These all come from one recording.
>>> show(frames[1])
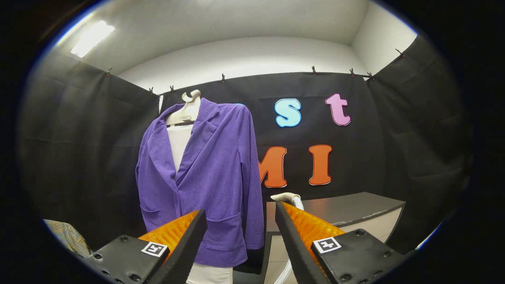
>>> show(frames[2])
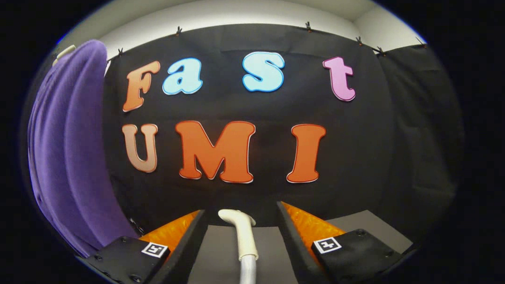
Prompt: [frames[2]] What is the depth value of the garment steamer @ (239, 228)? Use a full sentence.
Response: The z-distance from the camera to the garment steamer @ (239, 228) is 286 millimeters.

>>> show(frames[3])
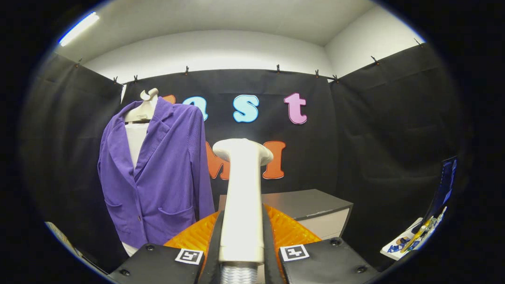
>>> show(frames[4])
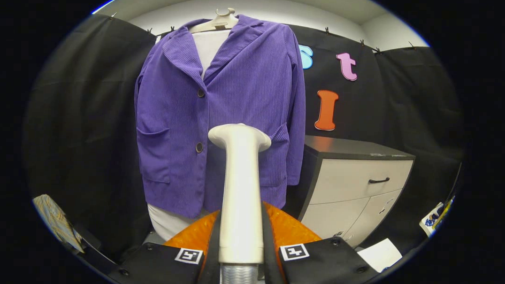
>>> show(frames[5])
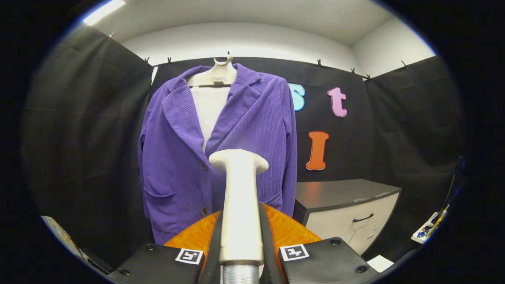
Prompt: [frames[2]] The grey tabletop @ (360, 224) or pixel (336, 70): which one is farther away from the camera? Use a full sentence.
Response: Of the grey tabletop @ (360, 224) and pixel (336, 70), the one sitting further away is pixel (336, 70).

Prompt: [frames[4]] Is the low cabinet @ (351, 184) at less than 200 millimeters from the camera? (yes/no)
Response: No

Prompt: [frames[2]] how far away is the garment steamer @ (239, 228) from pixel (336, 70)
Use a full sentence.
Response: The distance from pixel (336, 70) to the garment steamer @ (239, 228) is 874 millimeters.

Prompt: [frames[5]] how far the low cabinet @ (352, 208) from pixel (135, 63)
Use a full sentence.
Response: The distance from the low cabinet @ (352, 208) to pixel (135, 63) is 1691 millimeters.

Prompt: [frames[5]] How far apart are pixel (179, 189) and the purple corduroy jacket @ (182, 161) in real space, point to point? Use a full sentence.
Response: The vector from pixel (179, 189) to the purple corduroy jacket @ (182, 161) has a length of 83 millimeters.

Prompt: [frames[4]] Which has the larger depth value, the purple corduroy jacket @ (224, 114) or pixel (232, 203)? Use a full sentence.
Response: When the purple corduroy jacket @ (224, 114) and pixel (232, 203) are compared by camera distance, the farther is the purple corduroy jacket @ (224, 114).

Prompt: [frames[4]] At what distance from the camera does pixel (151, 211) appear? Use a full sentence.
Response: The picture puts pixel (151, 211) at a depth of 372 millimeters.

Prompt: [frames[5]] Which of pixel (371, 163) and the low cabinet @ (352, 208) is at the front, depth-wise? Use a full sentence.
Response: Of the low cabinet @ (352, 208) and pixel (371, 163), the one nearer the lens is the low cabinet @ (352, 208).

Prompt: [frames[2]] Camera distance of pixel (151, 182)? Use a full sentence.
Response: Pixel (151, 182) lies at roughly 698 millimeters from the camera.

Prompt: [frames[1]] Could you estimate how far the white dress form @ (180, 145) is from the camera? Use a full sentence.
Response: The camera is separated from the white dress form @ (180, 145) by 455 millimeters.

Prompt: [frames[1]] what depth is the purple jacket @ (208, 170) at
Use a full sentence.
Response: The camera sees the purple jacket @ (208, 170) at a depth of 410 millimeters.

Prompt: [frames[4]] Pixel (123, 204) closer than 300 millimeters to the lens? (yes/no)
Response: No

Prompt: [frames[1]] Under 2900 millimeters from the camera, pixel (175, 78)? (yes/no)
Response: Yes

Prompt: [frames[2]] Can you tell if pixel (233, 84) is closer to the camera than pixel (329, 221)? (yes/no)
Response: No

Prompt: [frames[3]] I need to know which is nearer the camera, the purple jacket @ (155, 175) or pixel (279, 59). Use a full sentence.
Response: Out of the purple jacket @ (155, 175) and pixel (279, 59), closest to the camera is the purple jacket @ (155, 175).

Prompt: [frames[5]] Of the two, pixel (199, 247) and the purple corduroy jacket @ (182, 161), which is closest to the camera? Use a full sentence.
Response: Comparing pixel (199, 247) and the purple corduroy jacket @ (182, 161), the smaller distance from the camera belongs to pixel (199, 247).

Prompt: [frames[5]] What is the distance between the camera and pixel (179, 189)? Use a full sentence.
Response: The camera's distance to pixel (179, 189) comes out to 340 millimeters.

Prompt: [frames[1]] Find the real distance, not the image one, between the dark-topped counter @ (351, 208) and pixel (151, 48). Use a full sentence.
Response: The vector from the dark-topped counter @ (351, 208) to pixel (151, 48) has a length of 3417 millimeters.

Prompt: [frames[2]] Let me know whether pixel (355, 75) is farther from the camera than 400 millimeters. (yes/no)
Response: Yes

